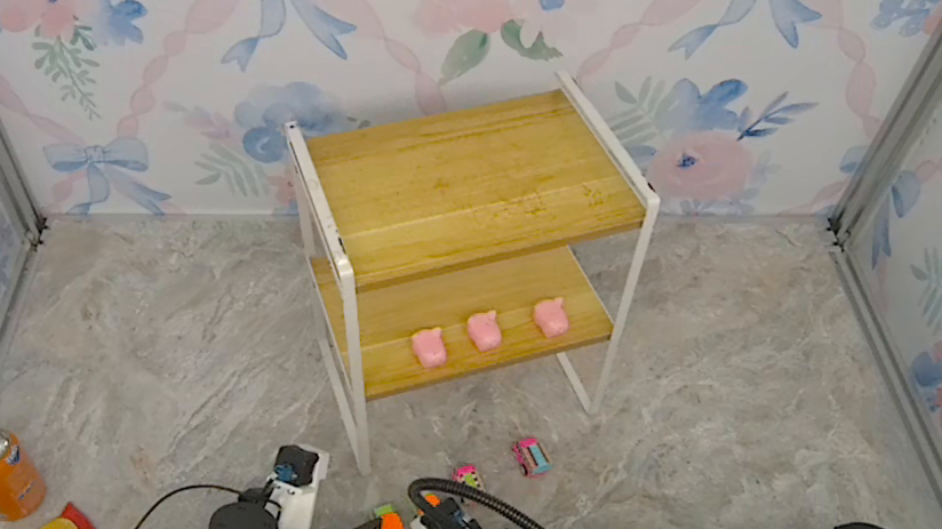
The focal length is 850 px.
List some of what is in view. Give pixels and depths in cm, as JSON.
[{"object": "wooden two-tier white-frame shelf", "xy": [445, 245], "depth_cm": 74.9}]
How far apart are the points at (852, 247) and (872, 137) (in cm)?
18.4
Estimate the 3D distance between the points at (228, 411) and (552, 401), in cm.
39.5
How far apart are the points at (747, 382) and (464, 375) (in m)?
0.415
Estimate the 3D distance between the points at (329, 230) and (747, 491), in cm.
58.3
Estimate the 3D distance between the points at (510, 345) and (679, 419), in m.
0.275
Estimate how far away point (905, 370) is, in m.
1.126
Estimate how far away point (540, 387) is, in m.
1.050
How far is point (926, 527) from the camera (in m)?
0.941
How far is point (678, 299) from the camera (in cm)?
114.0
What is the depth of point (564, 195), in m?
0.789
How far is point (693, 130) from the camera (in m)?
1.145
